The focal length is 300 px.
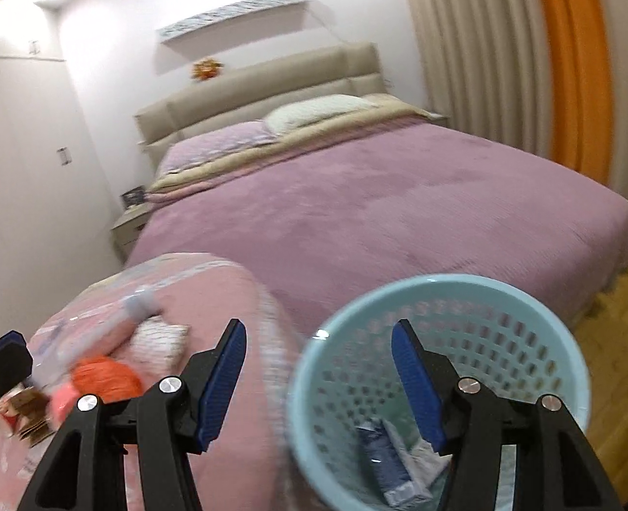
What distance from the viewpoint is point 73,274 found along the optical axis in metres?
1.33

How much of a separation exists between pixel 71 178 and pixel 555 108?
296.2 centimetres

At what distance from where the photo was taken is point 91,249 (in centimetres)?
159.2

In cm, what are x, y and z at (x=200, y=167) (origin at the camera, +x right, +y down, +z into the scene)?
(-62.3, -47.8, 150.5)

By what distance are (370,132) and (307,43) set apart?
1.04m

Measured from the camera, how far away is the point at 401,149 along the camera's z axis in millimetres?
1279

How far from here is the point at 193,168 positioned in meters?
1.50

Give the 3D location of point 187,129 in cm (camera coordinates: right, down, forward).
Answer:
(-89.1, -87.2, 183.0)

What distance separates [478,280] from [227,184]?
4.503 feet

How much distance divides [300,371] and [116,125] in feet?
7.99

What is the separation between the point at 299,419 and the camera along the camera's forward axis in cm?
22.2

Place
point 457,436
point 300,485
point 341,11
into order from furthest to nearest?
point 341,11, point 300,485, point 457,436

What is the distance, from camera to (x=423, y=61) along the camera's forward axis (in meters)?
2.02

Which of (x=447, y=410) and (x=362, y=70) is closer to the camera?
(x=447, y=410)

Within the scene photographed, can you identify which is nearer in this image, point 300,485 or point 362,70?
point 300,485

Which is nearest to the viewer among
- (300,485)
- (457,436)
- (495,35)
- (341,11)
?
(457,436)

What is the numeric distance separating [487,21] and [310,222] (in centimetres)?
171.5

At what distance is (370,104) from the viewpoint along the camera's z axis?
1.64 meters

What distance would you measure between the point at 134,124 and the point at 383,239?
7.050ft

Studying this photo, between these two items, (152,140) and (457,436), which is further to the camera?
(152,140)

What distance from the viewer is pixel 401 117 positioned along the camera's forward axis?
1612 mm

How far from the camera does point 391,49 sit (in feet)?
6.60

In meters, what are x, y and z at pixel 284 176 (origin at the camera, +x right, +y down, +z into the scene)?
(-0.136, -0.360, 1.327)
